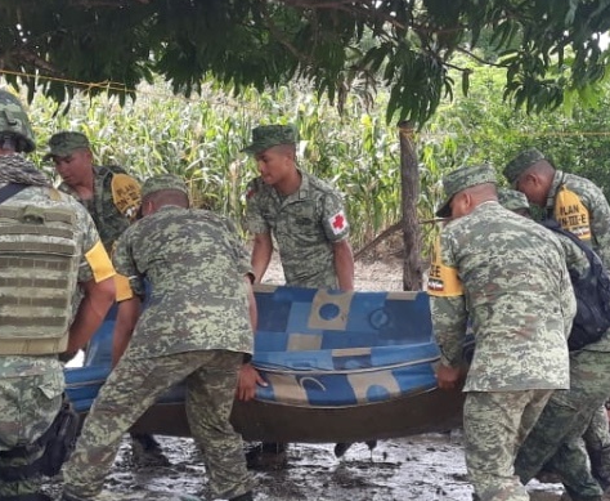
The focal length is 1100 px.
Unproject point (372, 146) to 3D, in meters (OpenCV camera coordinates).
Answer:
(0.76, -1.17, 12.34)

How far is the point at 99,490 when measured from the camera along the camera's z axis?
4.45 m

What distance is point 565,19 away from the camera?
16.5ft

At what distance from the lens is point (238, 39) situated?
22.2ft

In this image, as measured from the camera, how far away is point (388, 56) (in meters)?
6.62

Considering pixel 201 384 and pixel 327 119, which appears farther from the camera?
pixel 327 119

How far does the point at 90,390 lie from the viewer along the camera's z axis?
16.7 feet

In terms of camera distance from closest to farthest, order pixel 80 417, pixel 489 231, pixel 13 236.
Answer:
pixel 13 236
pixel 489 231
pixel 80 417

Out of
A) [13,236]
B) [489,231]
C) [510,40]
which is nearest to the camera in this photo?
[13,236]

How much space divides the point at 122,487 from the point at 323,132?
7743 mm

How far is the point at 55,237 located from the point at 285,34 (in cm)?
381

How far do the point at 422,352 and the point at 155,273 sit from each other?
135cm

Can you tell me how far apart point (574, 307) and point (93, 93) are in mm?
5213

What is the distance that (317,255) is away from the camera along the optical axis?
6207 mm

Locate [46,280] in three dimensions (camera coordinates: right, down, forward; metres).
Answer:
(-0.79, 0.09, 3.38)

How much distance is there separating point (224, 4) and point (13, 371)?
3529mm

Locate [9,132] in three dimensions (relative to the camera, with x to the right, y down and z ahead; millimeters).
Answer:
(-922, -369, 3465)

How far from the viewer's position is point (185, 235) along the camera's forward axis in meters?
4.49

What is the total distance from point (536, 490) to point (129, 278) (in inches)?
98.1

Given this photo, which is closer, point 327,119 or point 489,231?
point 489,231

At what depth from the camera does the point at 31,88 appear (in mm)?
6880

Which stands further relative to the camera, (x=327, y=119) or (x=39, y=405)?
(x=327, y=119)

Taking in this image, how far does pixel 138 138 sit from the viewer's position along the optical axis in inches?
504
